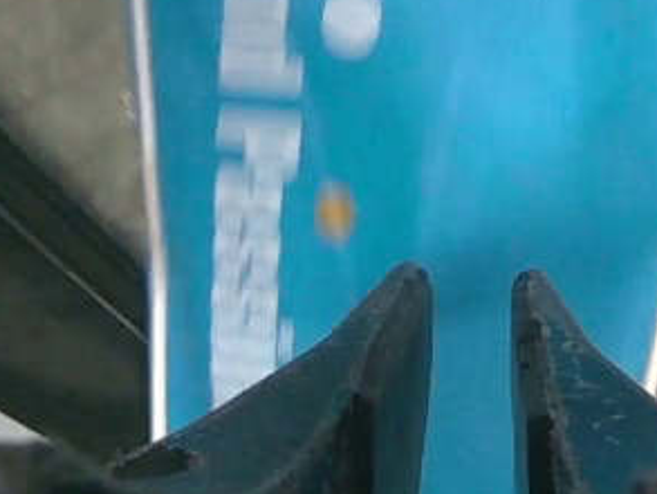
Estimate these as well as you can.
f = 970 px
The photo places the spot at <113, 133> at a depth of 255 mm.
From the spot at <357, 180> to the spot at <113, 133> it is 104 mm.
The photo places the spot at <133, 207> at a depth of 260 mm.
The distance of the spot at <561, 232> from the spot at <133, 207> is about 129 mm.
